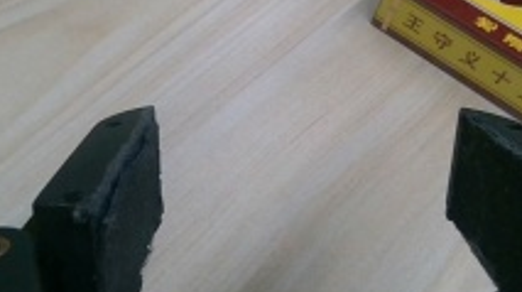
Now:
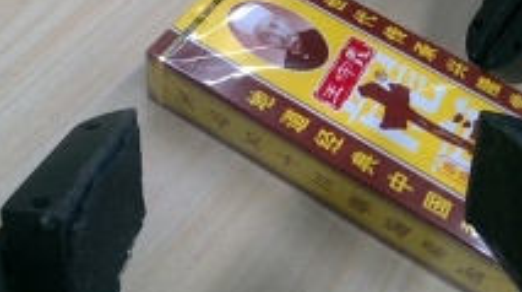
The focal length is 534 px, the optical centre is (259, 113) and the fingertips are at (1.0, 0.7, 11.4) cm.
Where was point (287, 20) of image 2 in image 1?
out of view
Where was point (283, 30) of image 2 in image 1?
out of view
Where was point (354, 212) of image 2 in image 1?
out of view
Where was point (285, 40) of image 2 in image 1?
out of view
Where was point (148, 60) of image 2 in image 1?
out of view
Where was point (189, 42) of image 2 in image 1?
out of view
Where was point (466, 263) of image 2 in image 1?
out of view
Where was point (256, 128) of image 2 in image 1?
[480, 47]
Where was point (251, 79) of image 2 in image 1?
[475, 8]
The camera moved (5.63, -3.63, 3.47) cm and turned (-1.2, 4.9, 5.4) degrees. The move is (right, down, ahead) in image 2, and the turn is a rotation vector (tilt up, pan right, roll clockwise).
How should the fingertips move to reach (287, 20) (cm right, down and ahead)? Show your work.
Match in image 1: out of view, so can't triangulate
Depth ≈ 16.5 cm
Right of the camera = (x - centre x) · depth / focal length = (287 - 259) · 16.5 / 534 = 0.9 cm
Down from the camera = (y - centre y) · depth / focal length = (20 - 113) · 16.5 / 534 = -2.9 cm
Offset = (right, down, depth) - fingertips = (0.9, -2.9, 16.5) - (1.0, 0.7, 11.4) = (-0.1, -3.6, 5.1) cm
If I closed now, would that point be between the fingertips? no
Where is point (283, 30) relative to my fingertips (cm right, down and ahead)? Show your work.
Match in image 1: out of view, so can't triangulate
Depth ≈ 16.3 cm
Right of the camera = (x - centre x) · depth / focal length = (283 - 259) · 16.3 / 534 = 0.7 cm
Down from the camera = (y - centre y) · depth / focal length = (30 - 113) · 16.3 / 534 = -2.5 cm
Offset = (right, down, depth) - fingertips = (0.7, -2.5, 16.3) - (1.0, 0.7, 11.4) = (-0.3, -3.2, 4.9) cm
If I closed now, would that point be between the fingertips? no
